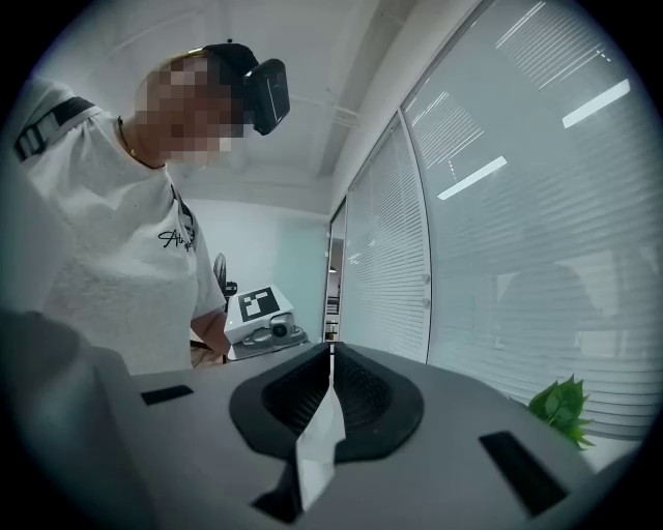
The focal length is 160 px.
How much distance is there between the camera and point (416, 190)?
65.6 cm

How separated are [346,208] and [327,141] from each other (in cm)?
133.9

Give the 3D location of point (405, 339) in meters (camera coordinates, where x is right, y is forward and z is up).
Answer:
(0.318, 0.628, -0.323)

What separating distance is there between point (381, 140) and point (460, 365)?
145.4cm

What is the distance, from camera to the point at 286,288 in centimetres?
223.2

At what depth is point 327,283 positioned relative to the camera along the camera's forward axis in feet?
7.784

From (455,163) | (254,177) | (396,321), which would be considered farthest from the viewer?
(254,177)

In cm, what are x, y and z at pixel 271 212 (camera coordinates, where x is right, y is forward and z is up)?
(-99.2, 233.5, 86.0)

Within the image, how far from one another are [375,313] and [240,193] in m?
2.700

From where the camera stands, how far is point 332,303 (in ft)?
8.092

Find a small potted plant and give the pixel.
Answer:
(565, 409)

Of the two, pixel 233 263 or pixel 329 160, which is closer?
pixel 233 263

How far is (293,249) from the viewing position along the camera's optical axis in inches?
91.98

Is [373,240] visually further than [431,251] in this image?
Yes

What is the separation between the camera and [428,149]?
57.0 centimetres

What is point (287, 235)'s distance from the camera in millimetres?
2343

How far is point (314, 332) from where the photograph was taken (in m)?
2.251

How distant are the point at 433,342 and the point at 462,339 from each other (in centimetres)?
12.1
